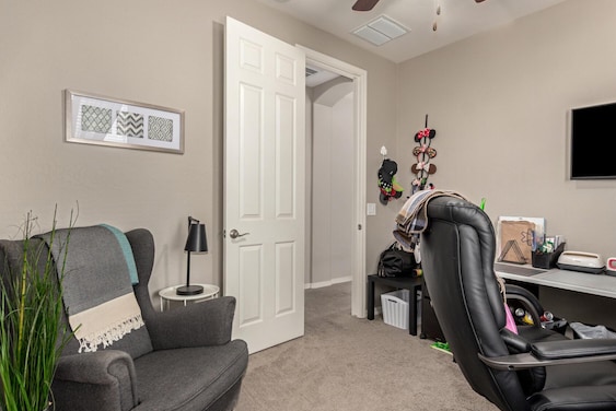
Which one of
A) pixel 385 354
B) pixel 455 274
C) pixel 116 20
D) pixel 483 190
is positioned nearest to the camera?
pixel 455 274

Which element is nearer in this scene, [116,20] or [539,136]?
[116,20]

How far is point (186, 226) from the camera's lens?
2.43 m

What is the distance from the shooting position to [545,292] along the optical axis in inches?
107

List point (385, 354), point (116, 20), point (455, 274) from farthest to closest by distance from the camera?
point (385, 354), point (116, 20), point (455, 274)

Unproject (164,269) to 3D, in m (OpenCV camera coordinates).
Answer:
(-0.94, 0.42, 2.32)

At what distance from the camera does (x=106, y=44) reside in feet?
6.92

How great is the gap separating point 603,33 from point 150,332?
3.52m

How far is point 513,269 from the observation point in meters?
2.45

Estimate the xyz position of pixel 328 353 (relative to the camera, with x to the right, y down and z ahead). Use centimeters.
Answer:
(16, 111, 259)

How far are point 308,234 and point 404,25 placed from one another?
2716mm

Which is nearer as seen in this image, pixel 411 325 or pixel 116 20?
pixel 116 20

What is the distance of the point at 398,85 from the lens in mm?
3871

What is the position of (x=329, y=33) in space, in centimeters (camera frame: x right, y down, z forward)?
(21, -159, 327)

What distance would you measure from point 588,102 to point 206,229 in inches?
115

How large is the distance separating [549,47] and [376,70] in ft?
4.95

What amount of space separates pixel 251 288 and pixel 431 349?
1480mm

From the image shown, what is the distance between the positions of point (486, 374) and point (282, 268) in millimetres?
1873

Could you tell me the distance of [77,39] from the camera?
2010 millimetres

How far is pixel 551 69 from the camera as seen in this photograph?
2.72m

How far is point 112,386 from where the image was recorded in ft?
3.75

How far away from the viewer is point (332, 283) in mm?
4977

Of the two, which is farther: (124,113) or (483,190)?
(483,190)
